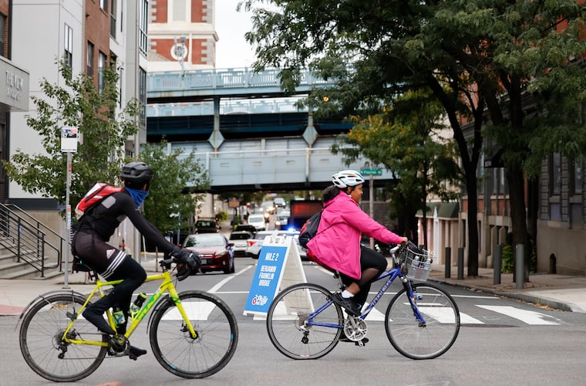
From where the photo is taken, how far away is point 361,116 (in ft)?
88.8

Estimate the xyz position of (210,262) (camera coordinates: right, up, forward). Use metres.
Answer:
(-2.57, -2.19, 30.06)

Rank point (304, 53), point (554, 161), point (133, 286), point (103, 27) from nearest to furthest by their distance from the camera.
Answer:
point (133, 286) < point (304, 53) < point (554, 161) < point (103, 27)

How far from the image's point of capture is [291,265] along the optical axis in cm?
1362

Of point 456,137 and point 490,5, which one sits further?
point 456,137

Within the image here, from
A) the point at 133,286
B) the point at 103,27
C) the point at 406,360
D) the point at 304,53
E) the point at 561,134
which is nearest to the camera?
the point at 133,286

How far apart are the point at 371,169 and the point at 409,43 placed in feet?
65.4

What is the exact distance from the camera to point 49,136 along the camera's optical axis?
2395 cm

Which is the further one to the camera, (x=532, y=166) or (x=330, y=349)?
(x=532, y=166)

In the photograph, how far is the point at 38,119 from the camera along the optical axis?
1183 inches

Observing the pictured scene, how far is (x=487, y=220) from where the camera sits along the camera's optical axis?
40.5m

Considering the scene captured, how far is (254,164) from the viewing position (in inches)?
2194

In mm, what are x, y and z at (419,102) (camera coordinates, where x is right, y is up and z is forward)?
(3649, 2622, 27766)

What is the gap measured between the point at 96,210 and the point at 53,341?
1116mm

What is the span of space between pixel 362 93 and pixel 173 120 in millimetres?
43778

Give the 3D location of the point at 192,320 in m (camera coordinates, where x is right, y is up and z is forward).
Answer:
(-0.82, -1.04, 7.83)

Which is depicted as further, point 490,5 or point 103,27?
point 103,27

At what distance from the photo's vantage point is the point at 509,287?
71.5 feet

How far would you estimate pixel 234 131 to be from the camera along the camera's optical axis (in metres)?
67.3

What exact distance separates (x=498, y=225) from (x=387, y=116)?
12239mm

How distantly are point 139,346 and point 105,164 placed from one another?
14.4 meters

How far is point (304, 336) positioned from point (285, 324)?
0.21 metres

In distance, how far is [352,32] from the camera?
923 inches
